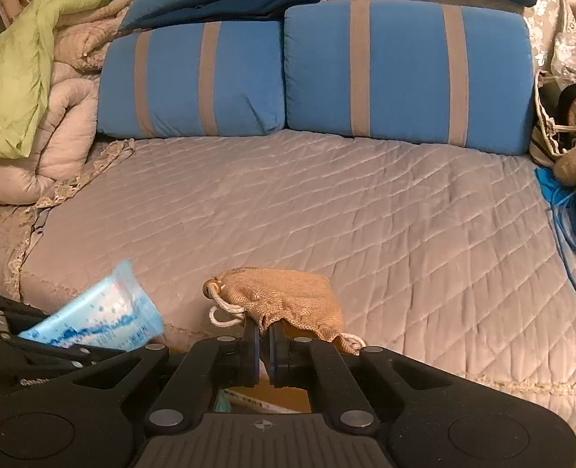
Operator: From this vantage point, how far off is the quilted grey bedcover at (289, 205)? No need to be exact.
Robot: 0.54 meters from the camera.
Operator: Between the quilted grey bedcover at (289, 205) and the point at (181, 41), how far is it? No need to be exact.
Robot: The distance is about 0.58 meters.
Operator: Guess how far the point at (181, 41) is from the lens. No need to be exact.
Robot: The depth is 0.73 meters.
